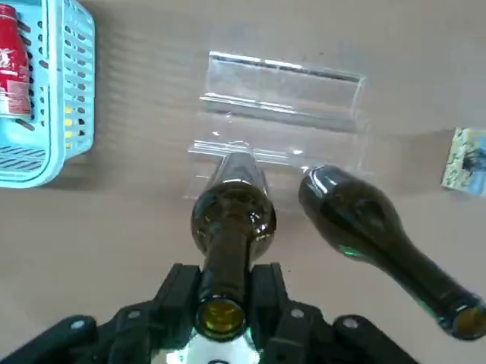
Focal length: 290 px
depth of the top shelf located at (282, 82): 557 millimetres
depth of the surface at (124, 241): 616 millimetres
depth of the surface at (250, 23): 533 millimetres
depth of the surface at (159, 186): 592 millimetres
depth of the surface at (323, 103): 569 millimetres
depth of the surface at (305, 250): 635 millimetres
